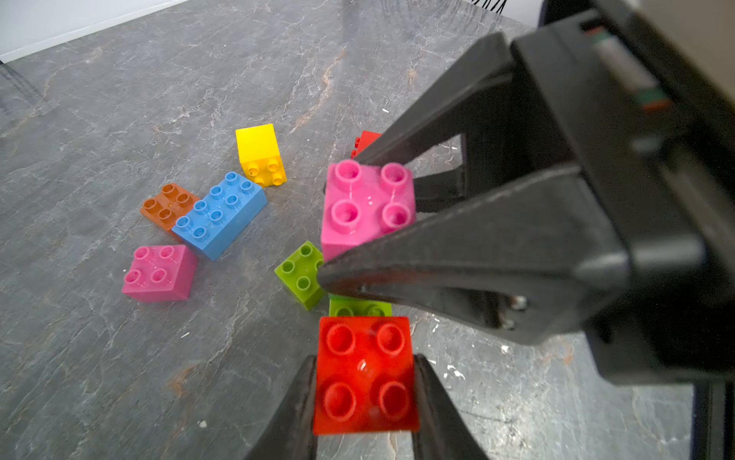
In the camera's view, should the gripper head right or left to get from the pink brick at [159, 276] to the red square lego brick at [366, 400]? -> right
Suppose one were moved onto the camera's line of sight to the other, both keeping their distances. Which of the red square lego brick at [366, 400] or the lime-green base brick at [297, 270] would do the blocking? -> the red square lego brick
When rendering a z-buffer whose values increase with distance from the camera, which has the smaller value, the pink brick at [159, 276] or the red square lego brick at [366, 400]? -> the red square lego brick
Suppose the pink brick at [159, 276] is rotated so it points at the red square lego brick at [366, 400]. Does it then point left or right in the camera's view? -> right
